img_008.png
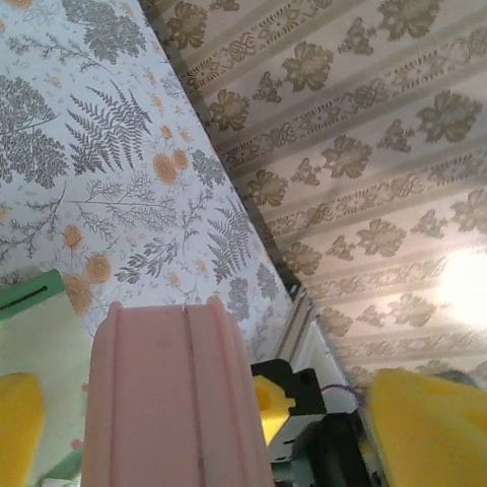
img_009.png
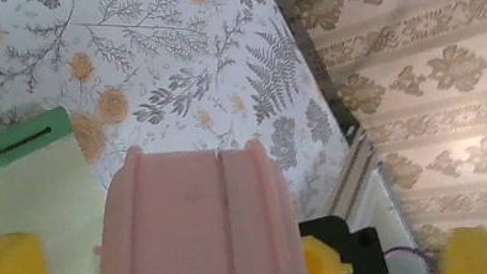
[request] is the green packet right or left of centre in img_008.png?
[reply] left
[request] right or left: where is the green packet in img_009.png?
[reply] left
